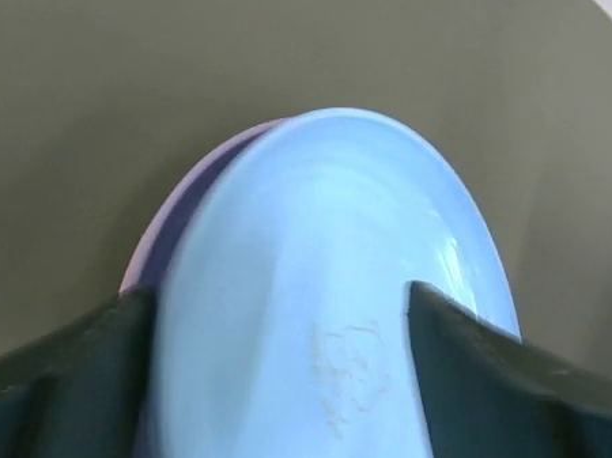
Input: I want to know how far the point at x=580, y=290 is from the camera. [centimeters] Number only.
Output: 36.0
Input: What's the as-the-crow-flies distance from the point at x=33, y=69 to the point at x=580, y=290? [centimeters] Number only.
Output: 34.5
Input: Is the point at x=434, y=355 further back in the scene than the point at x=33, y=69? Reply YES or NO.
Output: NO
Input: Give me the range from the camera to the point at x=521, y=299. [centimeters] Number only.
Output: 32.8
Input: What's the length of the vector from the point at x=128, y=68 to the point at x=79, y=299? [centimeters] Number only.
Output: 10.3
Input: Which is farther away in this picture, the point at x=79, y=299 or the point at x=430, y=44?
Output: point at x=430, y=44
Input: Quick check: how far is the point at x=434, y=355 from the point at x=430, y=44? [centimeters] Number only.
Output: 26.2
